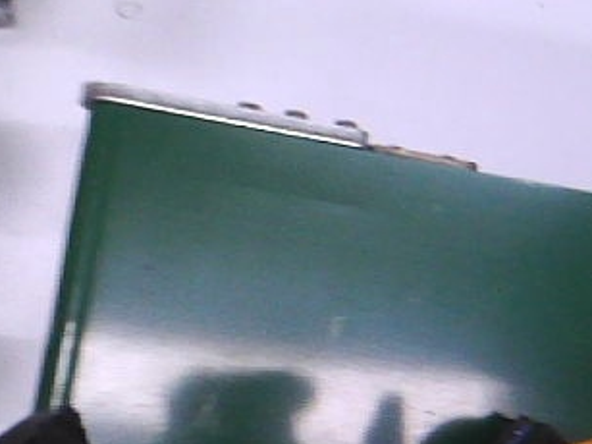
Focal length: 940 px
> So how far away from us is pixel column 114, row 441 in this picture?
It's about 254 mm away.
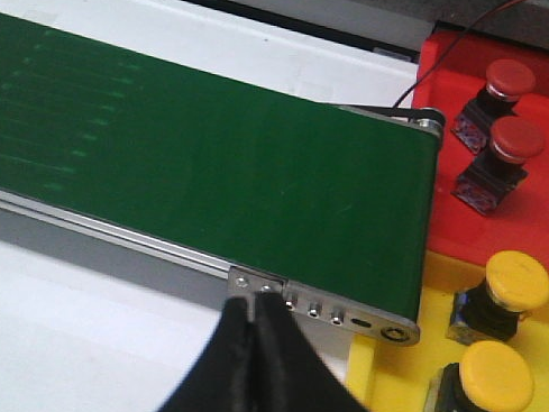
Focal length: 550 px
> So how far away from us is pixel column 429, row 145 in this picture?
It's about 400 mm away.
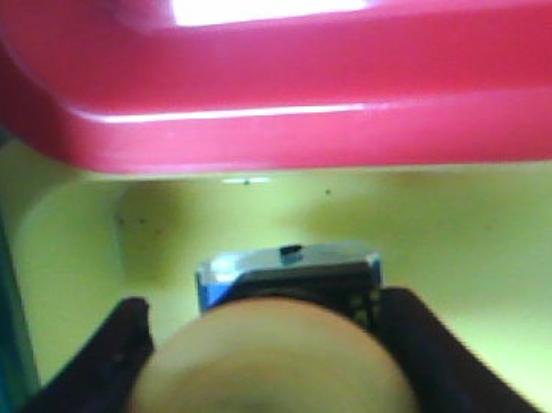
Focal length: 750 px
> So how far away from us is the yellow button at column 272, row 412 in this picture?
It's about 86 mm away.
